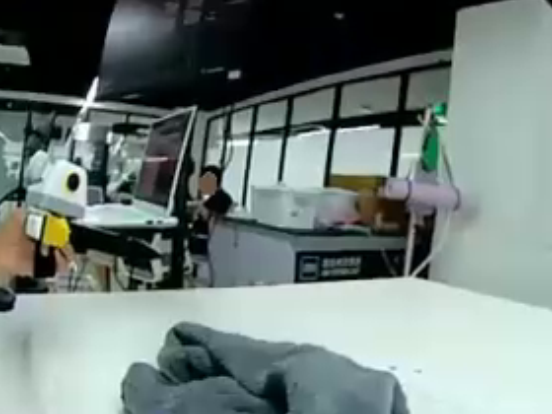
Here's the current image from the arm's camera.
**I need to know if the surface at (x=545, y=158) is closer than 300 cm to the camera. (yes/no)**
Yes

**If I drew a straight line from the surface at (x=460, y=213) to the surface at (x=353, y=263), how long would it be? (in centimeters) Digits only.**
83.2

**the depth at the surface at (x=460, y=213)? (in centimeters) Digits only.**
262.2

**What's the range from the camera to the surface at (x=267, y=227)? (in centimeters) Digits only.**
247.3

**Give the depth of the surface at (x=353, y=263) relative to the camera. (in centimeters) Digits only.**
252.3

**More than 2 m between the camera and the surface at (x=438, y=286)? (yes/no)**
No

